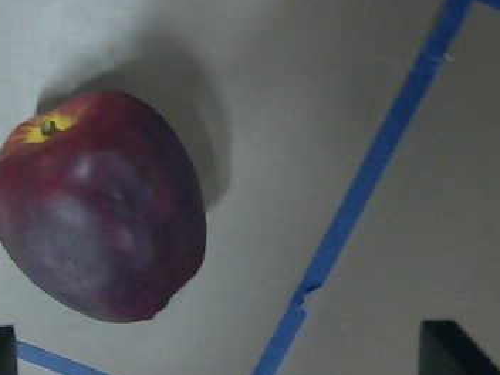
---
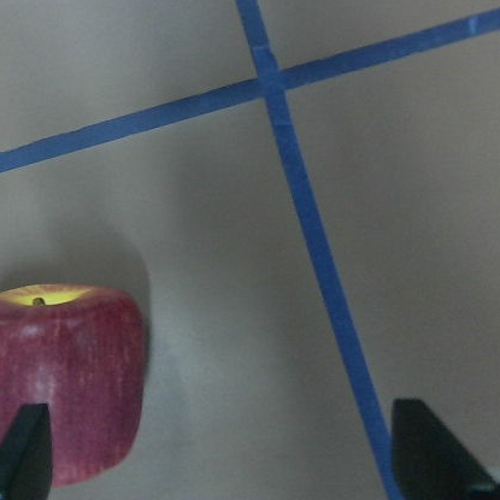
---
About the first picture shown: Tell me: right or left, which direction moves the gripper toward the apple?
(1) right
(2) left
2
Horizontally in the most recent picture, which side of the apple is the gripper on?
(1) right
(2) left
1
